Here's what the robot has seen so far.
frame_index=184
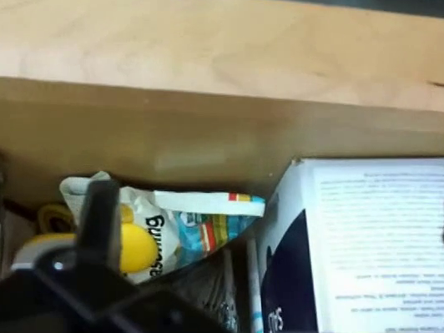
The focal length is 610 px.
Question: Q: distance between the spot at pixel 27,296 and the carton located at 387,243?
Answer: 187 mm

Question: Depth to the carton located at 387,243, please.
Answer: 265 mm

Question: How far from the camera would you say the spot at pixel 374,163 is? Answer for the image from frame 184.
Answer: 276 mm

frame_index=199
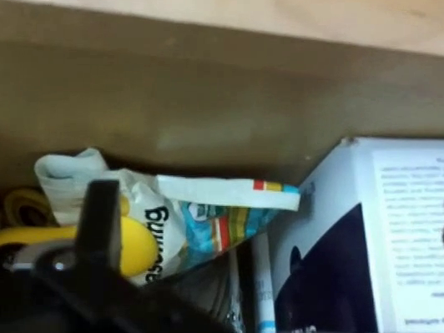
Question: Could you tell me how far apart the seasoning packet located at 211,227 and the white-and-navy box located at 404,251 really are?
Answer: 78 mm

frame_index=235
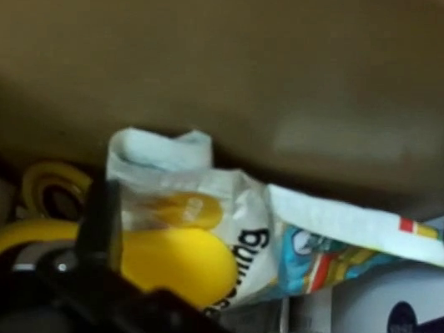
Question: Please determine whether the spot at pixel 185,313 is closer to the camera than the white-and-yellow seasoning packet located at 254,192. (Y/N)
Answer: Y

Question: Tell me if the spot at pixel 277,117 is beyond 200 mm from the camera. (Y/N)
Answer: N

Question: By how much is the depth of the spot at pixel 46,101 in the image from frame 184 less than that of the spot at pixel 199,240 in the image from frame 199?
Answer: 47 mm

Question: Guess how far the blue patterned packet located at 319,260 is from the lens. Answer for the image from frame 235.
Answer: 184 mm

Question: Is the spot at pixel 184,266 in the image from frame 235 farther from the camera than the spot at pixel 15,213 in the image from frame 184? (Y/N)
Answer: N

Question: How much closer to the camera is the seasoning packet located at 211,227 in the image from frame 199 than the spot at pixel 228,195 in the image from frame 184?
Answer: 45 mm

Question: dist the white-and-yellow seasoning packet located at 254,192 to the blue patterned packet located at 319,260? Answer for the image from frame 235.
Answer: 43 mm

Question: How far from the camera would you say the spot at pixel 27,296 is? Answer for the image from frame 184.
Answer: 110 mm

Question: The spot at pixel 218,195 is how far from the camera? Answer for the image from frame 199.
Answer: 227 mm

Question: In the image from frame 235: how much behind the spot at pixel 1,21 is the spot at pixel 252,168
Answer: 64 mm

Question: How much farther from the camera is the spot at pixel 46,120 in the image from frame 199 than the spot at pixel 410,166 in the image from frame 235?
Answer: 37 mm

